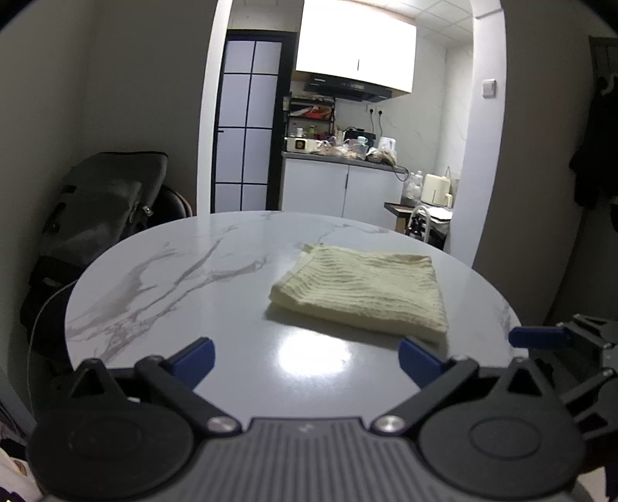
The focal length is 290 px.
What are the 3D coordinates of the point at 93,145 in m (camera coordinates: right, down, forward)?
(-0.744, -0.446, 0.719)

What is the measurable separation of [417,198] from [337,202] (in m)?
0.735

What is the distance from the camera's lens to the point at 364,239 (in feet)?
1.647

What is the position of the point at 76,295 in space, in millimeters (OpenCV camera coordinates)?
(-244, 25, 230)

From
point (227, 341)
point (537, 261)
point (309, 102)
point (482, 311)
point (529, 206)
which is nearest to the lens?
point (227, 341)

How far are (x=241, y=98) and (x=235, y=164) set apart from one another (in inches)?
25.28

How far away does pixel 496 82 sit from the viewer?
2.725ft

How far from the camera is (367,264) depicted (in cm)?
36.3

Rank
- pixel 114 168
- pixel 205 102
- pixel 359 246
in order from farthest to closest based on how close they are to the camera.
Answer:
1. pixel 205 102
2. pixel 114 168
3. pixel 359 246

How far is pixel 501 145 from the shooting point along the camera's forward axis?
2.960ft

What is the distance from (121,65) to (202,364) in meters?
1.066

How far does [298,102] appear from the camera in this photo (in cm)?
219.6

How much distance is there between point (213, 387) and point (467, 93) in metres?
2.930

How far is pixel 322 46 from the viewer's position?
1719 mm

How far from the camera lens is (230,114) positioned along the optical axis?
2.266m

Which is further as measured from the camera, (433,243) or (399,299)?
(433,243)

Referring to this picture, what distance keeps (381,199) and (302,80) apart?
1.250m

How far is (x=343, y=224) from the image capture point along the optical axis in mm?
580

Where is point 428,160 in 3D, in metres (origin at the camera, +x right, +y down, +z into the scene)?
(1.267, -1.152, 2.571)

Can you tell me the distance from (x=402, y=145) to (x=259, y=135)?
4.546 ft

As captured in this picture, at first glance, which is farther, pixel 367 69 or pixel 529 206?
pixel 367 69

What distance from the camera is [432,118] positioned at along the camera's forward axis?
94.29 inches

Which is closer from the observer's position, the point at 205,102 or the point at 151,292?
the point at 151,292
